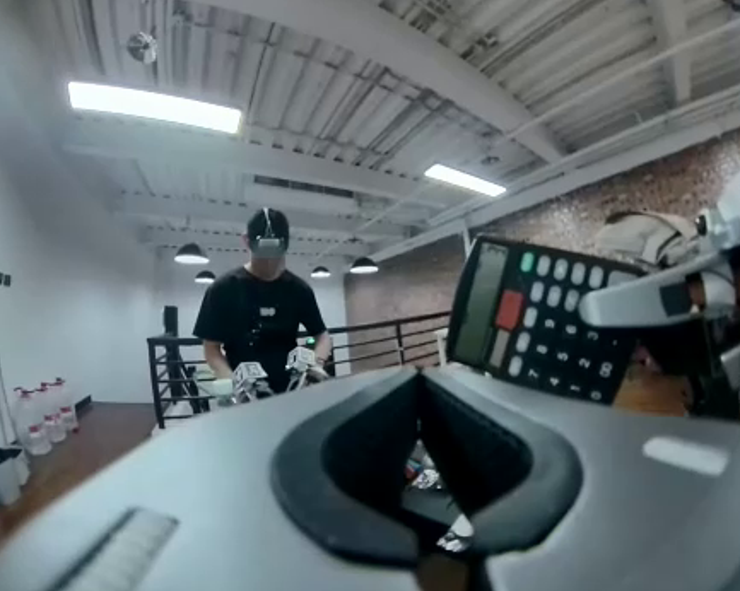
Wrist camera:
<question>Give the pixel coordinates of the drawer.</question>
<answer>I can't see the drawer here.</answer>
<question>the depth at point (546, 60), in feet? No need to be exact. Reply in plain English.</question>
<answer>I'd say 4 feet.</answer>
